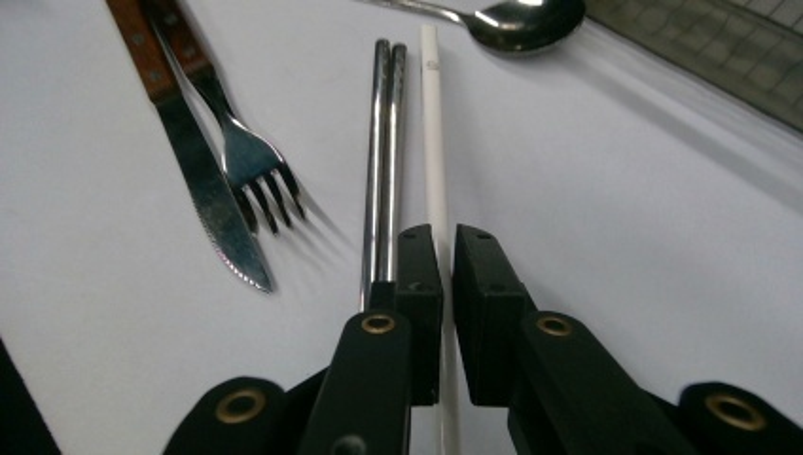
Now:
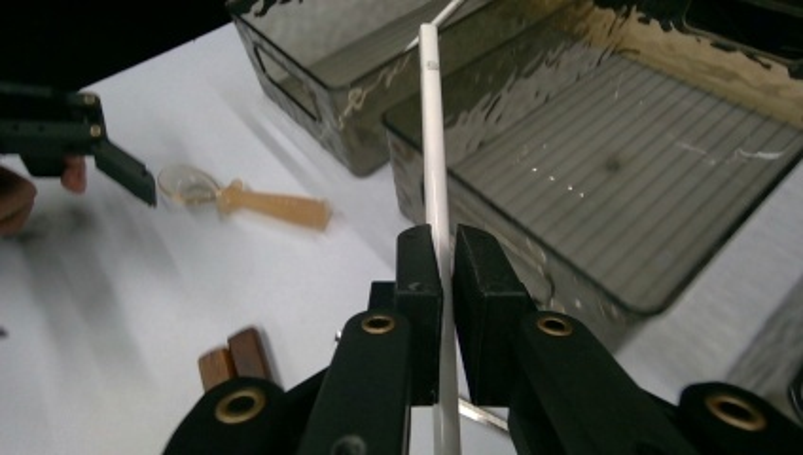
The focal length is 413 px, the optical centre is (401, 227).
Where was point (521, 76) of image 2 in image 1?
out of view
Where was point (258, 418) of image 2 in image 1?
on the gripper
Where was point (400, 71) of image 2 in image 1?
out of view
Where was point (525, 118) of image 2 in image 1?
out of view
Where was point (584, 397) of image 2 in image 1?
on the gripper
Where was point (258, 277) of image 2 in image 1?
out of view
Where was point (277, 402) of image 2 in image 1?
on the gripper
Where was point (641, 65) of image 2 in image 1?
out of view
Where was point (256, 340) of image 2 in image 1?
out of view
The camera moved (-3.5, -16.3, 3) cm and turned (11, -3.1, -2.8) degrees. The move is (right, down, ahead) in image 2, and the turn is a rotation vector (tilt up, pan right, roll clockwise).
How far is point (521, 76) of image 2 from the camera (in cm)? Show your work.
Same point in image 1: out of view, so can't triangulate
Depth ≈ 27.8 cm
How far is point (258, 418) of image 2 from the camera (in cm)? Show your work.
Same point in image 1: it moves with the camera, so can't triangulate
Depth ≈ 5.2 cm
